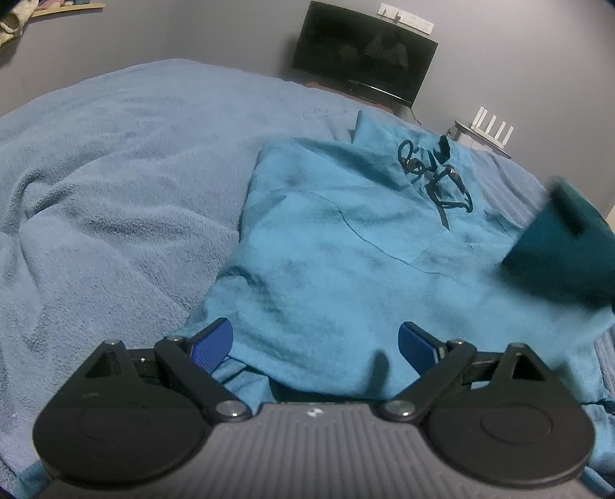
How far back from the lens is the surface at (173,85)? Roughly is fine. ~56 cm
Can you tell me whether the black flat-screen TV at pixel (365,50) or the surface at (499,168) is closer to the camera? the surface at (499,168)
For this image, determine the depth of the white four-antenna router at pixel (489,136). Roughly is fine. ~157 cm
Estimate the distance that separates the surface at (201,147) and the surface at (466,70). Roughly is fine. ~190 cm
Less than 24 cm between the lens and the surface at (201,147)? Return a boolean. false
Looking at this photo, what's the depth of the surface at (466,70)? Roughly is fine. ~139 cm
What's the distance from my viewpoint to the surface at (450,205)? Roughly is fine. ~45 cm
